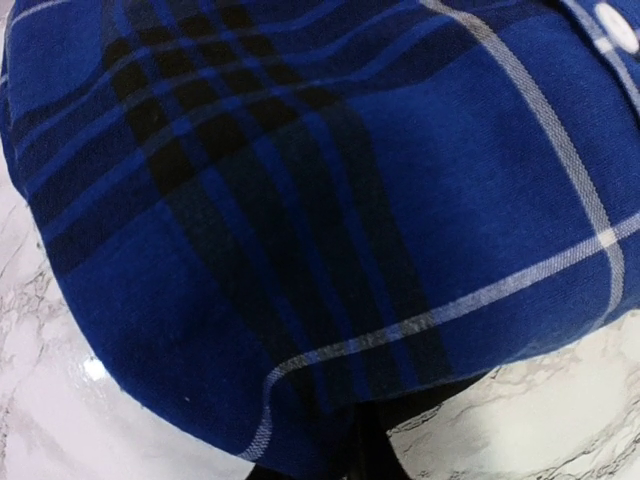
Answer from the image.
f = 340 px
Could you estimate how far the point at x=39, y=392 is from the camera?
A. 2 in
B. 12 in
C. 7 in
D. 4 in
D
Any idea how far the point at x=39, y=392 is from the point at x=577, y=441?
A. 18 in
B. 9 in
B
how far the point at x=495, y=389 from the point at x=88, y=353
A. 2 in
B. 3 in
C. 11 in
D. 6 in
D
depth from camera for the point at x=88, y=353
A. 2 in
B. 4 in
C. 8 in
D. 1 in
B
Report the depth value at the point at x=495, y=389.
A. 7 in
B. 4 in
B
